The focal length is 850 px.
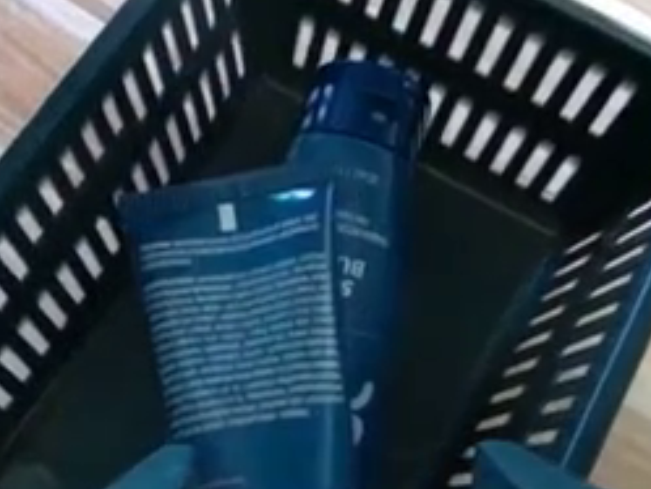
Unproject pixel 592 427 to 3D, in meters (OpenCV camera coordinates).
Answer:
(0.044, 0.030, 0.141)

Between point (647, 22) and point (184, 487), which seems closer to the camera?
point (184, 487)

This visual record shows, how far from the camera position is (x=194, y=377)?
0.521 feet

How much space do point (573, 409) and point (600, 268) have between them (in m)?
0.043

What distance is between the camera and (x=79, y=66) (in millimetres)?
156

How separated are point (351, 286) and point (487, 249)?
0.044m

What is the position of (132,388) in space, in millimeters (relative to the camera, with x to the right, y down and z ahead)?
(-43, 32, 183)

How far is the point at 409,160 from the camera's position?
0.624 feet

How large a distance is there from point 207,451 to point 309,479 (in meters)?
0.020

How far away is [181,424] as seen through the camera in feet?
0.515

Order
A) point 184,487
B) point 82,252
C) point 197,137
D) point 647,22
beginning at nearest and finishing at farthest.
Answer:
point 184,487 < point 82,252 < point 197,137 < point 647,22

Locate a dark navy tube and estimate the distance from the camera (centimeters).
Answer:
(265, 422), 15.5 centimeters

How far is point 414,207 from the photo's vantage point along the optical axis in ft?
0.680

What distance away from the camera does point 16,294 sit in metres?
0.157

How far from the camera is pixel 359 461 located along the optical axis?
0.168 m

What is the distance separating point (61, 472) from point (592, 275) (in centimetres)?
11.9

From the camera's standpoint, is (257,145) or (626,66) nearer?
(626,66)

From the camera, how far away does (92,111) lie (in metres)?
0.159
